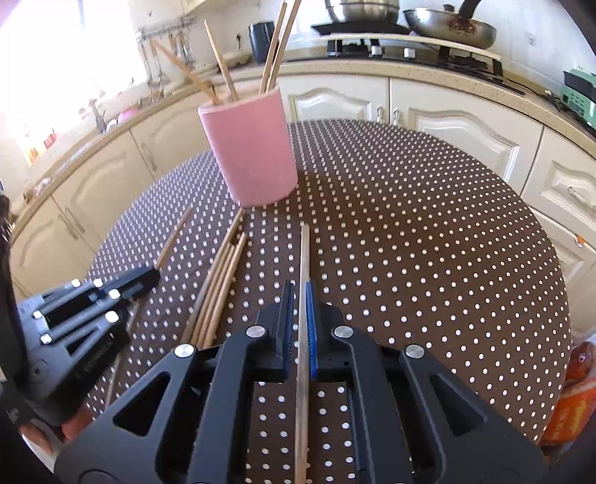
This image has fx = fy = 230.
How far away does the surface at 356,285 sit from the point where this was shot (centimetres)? 15.9
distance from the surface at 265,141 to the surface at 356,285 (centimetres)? 14.6
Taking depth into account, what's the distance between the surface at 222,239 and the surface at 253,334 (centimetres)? 15.1
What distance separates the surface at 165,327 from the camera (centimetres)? 15.3
